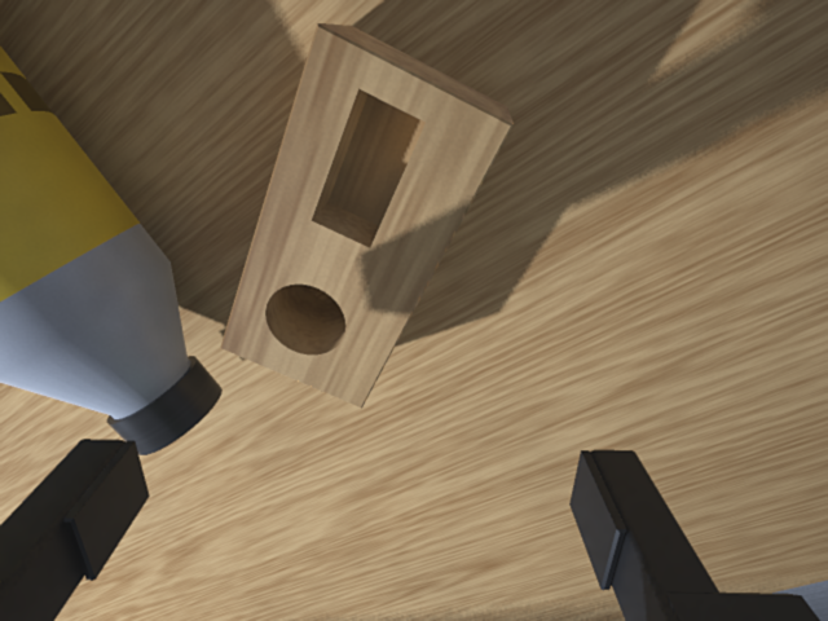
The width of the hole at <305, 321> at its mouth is 2.2 centimeters.
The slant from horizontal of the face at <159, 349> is 76°.
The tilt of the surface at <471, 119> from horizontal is 0°.
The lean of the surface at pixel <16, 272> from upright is 51°.
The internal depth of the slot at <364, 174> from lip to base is 1.5 centimeters.
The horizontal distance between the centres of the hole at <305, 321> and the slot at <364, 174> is 4.2 centimeters.
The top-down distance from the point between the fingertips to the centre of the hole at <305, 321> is 2.7 centimeters.
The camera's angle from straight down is 30°.
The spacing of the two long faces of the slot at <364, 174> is 1.5 centimeters.
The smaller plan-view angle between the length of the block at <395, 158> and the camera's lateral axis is 66°.
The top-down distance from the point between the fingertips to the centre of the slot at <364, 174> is 5.6 centimeters.
